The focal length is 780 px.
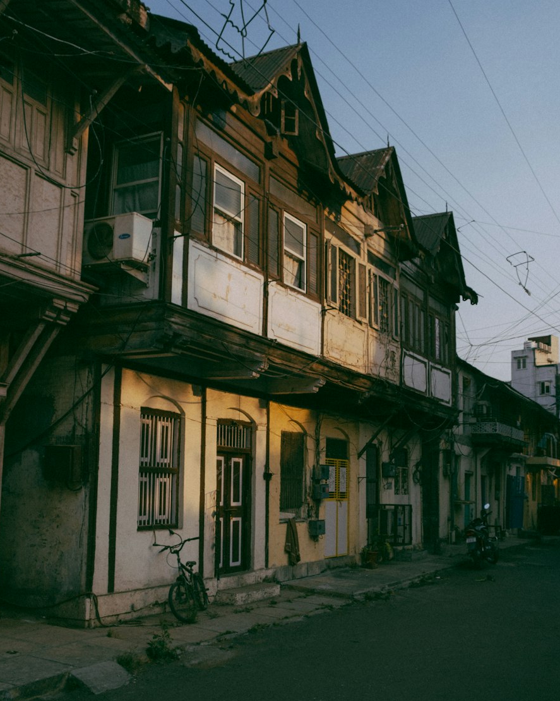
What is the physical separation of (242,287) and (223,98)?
3.00 m

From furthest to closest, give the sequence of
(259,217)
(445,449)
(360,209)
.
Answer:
1. (445,449)
2. (360,209)
3. (259,217)

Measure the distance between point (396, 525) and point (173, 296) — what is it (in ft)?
40.9

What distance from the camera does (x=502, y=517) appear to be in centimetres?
3499

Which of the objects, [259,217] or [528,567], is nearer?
[259,217]

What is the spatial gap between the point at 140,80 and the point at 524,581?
44.5 ft

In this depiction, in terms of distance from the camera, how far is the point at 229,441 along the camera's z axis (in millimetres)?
14492

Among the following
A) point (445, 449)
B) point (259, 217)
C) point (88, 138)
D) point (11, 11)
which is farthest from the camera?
point (445, 449)

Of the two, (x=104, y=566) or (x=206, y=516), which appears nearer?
(x=104, y=566)

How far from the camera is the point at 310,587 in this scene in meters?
15.0

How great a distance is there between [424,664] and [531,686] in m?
1.36

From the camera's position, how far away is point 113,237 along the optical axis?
1070cm

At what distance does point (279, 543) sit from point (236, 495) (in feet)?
5.61

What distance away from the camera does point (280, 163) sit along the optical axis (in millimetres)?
14548

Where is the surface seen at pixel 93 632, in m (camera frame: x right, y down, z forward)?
(-2.40, 3.63, 10.16)

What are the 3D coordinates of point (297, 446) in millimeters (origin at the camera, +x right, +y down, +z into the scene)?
(369, 2073, 16937)

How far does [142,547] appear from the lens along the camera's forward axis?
11840 mm

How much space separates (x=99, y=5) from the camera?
9402 mm

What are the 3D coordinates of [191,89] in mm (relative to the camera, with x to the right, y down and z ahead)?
(-1326, -3912, 11642)

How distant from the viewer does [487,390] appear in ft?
115

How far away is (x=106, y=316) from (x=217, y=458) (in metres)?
4.05

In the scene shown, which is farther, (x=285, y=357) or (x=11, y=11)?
(x=285, y=357)

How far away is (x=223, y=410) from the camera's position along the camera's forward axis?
14081 millimetres
